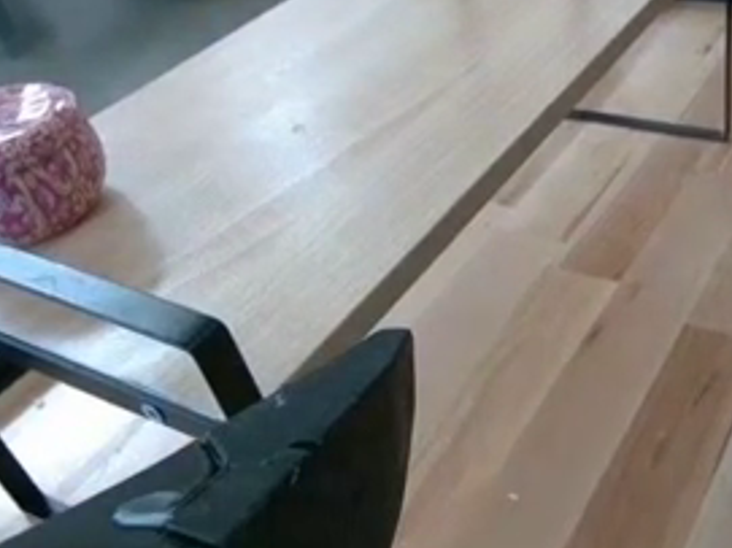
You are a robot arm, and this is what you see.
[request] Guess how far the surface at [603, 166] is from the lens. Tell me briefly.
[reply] Maybe 0.560 m.
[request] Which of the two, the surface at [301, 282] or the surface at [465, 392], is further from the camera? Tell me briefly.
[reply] The surface at [465, 392] is further.
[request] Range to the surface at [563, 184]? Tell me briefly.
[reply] The camera is 0.553 m from the surface at [563, 184].
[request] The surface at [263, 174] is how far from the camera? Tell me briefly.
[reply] I'd estimate 0.337 m.
